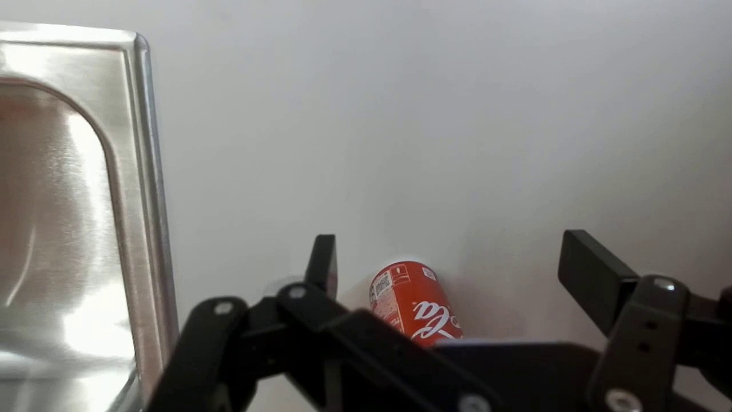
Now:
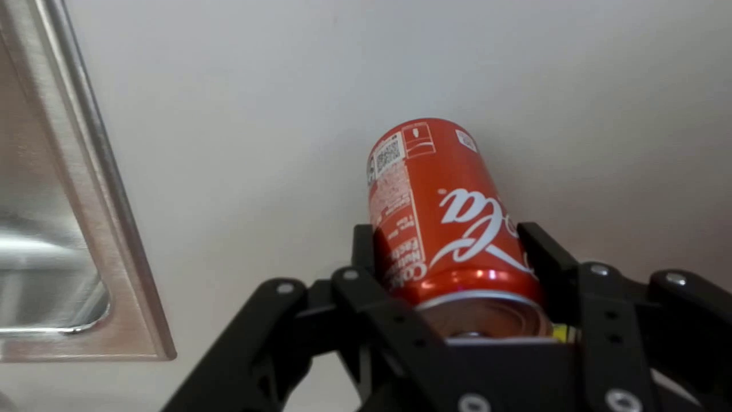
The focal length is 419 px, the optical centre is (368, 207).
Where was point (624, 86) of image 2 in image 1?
[545, 237]
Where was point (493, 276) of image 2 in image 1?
hidden
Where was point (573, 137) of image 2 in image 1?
[515, 272]
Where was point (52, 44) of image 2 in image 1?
[143, 214]
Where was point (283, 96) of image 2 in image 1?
[303, 246]
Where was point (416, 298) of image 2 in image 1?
moved
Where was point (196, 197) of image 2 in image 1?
hidden
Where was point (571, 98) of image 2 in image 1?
[509, 246]
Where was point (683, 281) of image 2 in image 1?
on the gripper
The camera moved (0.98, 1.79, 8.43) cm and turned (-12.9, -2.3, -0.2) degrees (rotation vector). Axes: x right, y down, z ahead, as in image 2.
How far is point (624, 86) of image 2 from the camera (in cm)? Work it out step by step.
Same point in image 1: (545, 237)
Lens distortion: small
With the camera's turn undone = (545, 237) rotated by (12.9, 2.3, 0.2) degrees = (567, 142)
Disparity in x = 567 - 624 = -57 px
Pixels from centre = 567 - 368 = 199 px
Depth = (focal length · move right - pixels from centre · move ahead) / disparity = (419 · 0.98 - 199 · 8.43) / (-57) = (410.62 - 1677.57) / (-57) = -1266.95 / (-57) = 22.2 cm
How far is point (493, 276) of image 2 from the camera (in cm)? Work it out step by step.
Same point in image 1: hidden, so can't triangulate
Depth ≈ 12.3 cm
